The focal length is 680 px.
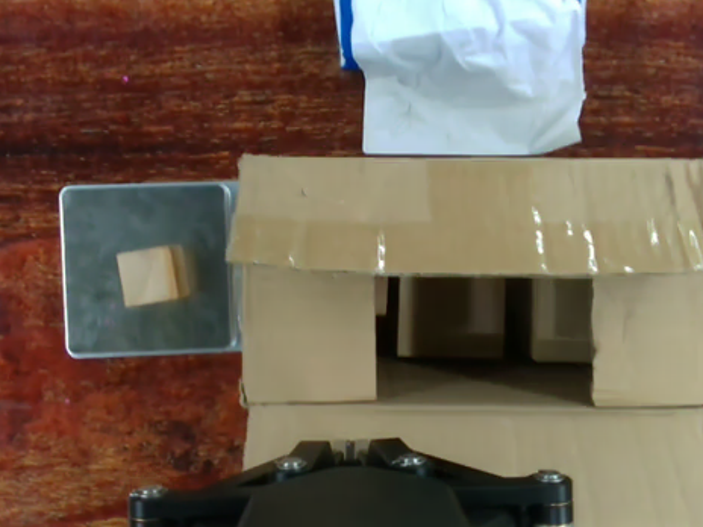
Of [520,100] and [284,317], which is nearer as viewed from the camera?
[284,317]

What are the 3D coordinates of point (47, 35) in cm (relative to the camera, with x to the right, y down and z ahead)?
(-19.3, -14.5, 44.1)

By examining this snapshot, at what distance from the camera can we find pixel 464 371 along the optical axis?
1.198 ft

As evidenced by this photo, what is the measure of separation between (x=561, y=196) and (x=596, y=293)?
1.85 inches

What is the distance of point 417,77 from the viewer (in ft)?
1.395

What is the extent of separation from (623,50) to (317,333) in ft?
0.971

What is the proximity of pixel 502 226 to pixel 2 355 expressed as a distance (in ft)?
1.101

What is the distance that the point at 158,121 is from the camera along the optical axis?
0.443 meters

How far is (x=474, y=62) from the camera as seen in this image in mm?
405

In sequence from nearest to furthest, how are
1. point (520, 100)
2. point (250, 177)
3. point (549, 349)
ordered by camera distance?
point (250, 177) < point (549, 349) < point (520, 100)

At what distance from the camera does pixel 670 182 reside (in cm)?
29.5

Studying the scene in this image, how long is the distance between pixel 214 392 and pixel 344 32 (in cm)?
23.8

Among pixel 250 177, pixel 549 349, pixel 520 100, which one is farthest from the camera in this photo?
pixel 520 100

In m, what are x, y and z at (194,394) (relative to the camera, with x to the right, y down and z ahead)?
(-0.102, 0.085, 0.443)

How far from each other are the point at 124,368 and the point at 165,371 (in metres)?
0.026

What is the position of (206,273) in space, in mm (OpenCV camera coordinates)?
(-90, 6, 428)

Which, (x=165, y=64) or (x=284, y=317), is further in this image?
(x=165, y=64)

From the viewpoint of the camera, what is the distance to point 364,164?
0.989 feet

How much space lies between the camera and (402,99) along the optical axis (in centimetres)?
44.1

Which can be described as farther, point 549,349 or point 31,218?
point 31,218

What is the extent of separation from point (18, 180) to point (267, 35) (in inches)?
7.24

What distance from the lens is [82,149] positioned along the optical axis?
1.449ft

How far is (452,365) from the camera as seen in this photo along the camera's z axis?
1.233 feet
